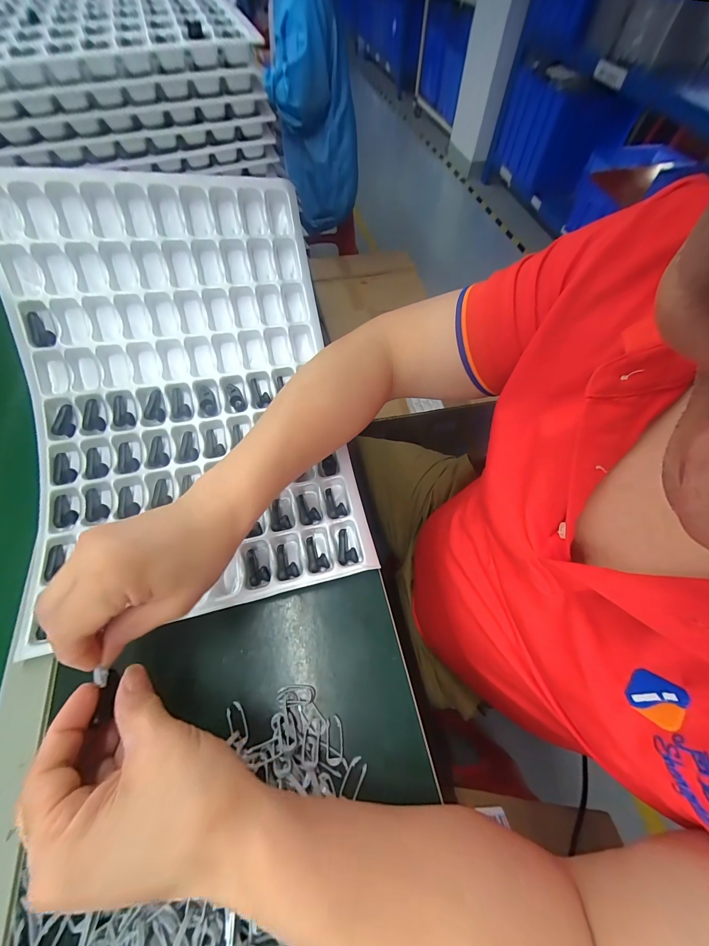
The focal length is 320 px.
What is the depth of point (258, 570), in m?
0.315
